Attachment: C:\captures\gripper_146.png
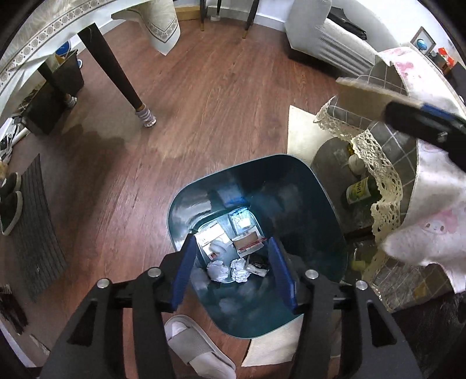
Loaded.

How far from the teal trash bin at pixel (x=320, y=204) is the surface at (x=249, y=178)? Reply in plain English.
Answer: Estimated: 0.127 meters.
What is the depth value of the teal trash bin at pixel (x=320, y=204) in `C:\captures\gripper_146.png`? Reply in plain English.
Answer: It's about 0.256 meters away.
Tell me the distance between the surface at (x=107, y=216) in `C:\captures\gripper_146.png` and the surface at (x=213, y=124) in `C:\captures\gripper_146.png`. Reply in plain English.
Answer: The distance is about 0.459 meters.
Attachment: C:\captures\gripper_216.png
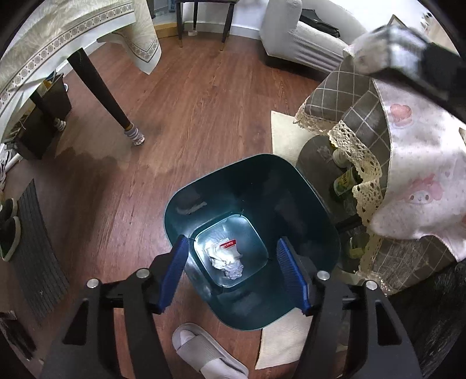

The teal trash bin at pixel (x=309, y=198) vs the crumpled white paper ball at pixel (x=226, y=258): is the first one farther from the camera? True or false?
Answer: False.
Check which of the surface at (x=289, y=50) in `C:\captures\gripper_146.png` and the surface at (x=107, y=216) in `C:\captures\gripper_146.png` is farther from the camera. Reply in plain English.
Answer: The more distant is the surface at (x=289, y=50) in `C:\captures\gripper_146.png`.
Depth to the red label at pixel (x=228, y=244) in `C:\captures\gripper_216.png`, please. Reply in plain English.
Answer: Looks like 0.455 meters.
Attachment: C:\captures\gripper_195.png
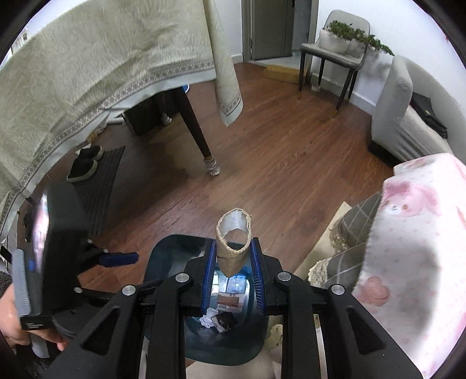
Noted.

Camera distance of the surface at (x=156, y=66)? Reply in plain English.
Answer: Roughly 0.268 meters from the viewpoint.
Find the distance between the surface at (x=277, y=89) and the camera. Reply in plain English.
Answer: That's 1.199 meters.
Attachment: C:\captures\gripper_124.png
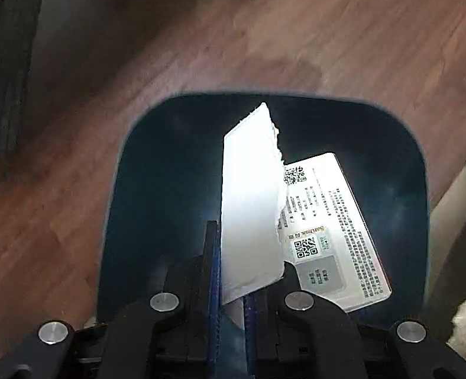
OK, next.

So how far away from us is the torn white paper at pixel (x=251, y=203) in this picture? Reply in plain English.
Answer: Roughly 0.105 meters.
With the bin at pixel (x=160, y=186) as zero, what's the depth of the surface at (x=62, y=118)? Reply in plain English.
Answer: The surface at (x=62, y=118) is farther by 0.319 meters.
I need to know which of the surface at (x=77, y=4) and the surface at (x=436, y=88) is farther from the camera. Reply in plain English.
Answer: The surface at (x=77, y=4) is the farther one.
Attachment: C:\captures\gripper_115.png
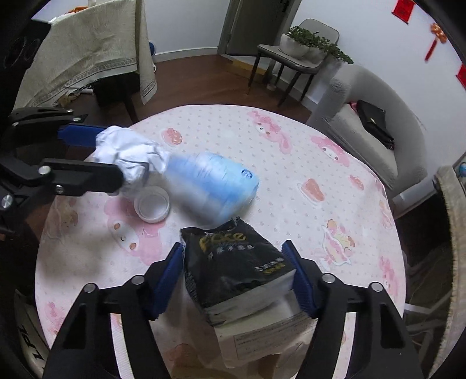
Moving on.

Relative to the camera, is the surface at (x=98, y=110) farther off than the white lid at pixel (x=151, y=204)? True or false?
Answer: True.
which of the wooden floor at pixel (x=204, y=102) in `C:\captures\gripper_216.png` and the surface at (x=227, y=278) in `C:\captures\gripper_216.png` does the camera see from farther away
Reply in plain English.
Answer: The wooden floor at pixel (x=204, y=102) in `C:\captures\gripper_216.png`, I'd say.
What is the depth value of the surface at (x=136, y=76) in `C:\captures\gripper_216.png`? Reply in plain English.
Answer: About 0.731 meters.
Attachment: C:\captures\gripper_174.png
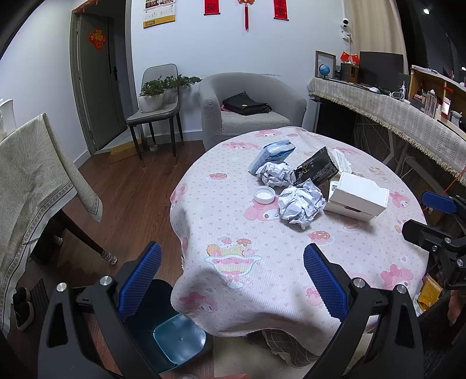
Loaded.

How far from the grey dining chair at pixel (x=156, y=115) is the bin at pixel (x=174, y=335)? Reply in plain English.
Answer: The distance is about 1.315 meters.
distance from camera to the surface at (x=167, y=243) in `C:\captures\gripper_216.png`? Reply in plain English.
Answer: Around 0.467 meters.
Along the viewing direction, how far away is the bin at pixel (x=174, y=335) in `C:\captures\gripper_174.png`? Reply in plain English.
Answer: It's about 0.457 meters away.
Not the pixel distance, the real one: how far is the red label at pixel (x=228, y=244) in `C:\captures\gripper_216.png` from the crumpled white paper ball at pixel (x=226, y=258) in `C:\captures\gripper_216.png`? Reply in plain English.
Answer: About 0.041 meters apart.
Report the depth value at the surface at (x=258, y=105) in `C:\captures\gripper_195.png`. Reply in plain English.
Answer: The surface at (x=258, y=105) in `C:\captures\gripper_195.png` sits about 1.052 meters away.
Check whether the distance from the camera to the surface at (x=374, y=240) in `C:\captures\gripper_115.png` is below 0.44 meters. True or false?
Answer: True.
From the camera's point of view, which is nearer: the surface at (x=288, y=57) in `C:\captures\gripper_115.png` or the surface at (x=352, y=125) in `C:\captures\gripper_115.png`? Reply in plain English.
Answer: The surface at (x=352, y=125) in `C:\captures\gripper_115.png` is closer.
